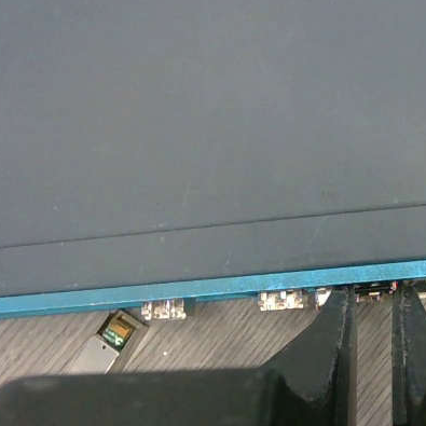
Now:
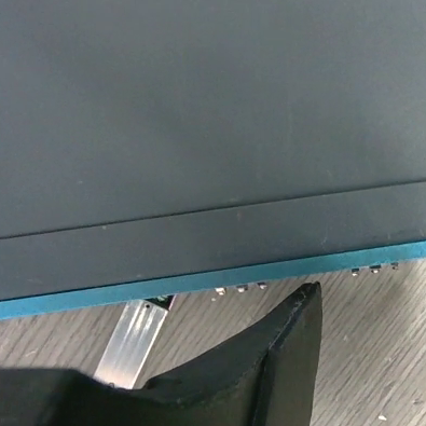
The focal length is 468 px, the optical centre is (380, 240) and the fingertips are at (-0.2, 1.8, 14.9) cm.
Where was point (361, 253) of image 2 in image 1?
[258, 278]
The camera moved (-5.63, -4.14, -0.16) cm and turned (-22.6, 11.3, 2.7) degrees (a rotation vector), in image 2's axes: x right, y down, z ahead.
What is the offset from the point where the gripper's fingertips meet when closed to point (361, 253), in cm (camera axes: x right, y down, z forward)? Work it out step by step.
Match in image 1: (258, 278)
Lens distortion: small
Corrected for the turn = (258, 278) rotated by (22.6, -11.3, -2.7) degrees = (140, 92)
Disparity in x = 140 − 361 = -221 px
Pixels from centre = 140 − 380 = -240 px
Depth = (focal length × move right − pixels from centre × move ahead) ÷ disparity = (468 × (-5.63) − (-240) × (-0.16)) ÷ (-221) = (-2634.84 − 38.4) ÷ (-221) = -2673.24 ÷ (-221) = 12.1 cm
Right of the camera = (x − centre x) × depth ÷ focal length = (361 − 380) × 12.1 ÷ 468 = -0.5 cm
Down from the camera = (y − centre y) × depth ÷ focal length = (253 − 240) × 12.1 ÷ 468 = 0.3 cm
From the fingertips = (right, down, depth) − fingertips = (-0.5, 0.3, 12.1) − (-0.2, 1.8, 14.9) = (-0.3, -1.5, -2.8) cm
Would the fingertips close on that exact spot? no
